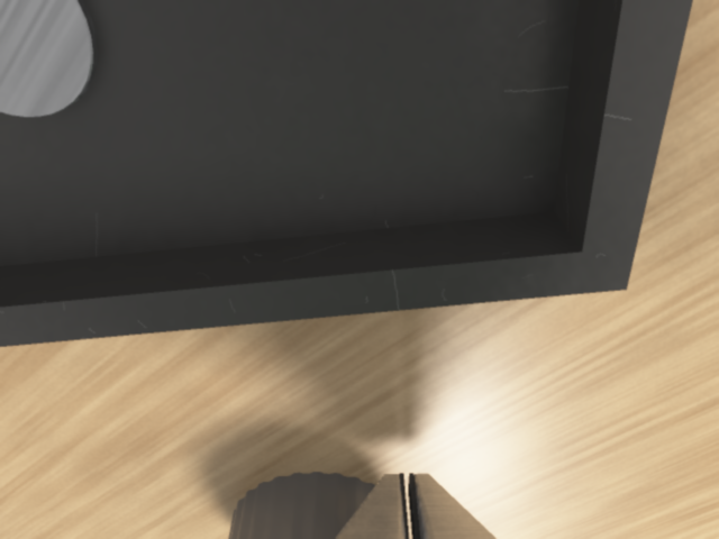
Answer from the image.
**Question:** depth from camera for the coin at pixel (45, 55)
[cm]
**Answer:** roughly 6.8 cm

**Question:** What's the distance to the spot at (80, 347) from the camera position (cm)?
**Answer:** roughly 10.3 cm

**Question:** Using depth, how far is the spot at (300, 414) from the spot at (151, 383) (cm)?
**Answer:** roughly 3.2 cm

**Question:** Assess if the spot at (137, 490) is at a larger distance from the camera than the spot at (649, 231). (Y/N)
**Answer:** Y

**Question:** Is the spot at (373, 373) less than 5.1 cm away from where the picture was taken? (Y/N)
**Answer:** N

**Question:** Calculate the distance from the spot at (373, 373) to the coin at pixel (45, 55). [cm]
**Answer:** roughly 7.7 cm

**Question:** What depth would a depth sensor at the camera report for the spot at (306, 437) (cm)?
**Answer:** roughly 11.9 cm

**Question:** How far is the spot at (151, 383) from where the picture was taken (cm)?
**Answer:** roughly 10.8 cm

